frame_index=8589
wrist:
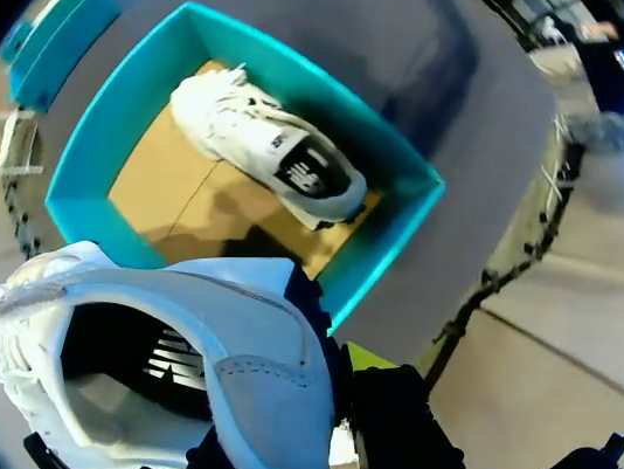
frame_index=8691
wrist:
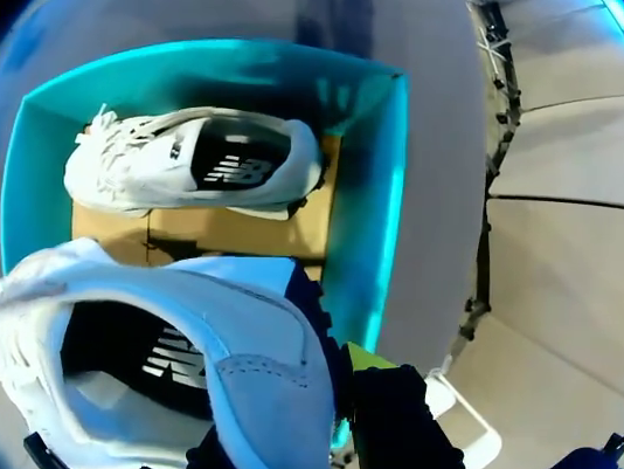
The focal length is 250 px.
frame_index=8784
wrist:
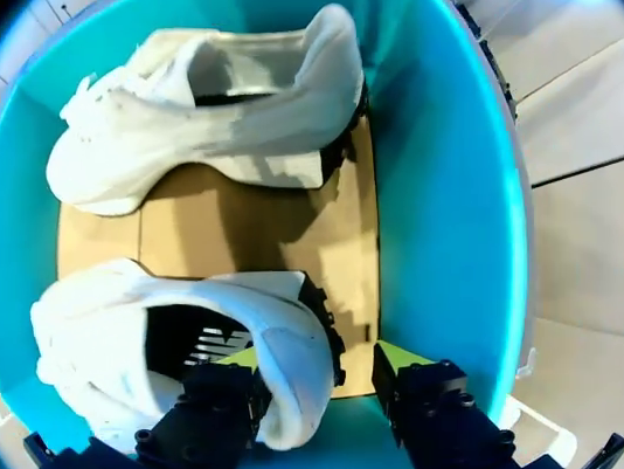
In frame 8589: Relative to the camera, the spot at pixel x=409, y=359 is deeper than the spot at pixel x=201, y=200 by 5.7 cm.
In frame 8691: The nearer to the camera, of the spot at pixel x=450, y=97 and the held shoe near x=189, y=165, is the held shoe near x=189, y=165.
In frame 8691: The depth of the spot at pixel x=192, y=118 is 15.3 cm.
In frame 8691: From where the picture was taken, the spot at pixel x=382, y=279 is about 14.4 cm away.
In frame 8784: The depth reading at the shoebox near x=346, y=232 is 19.7 cm.
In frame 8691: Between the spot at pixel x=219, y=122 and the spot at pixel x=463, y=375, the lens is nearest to the spot at pixel x=219, y=122.
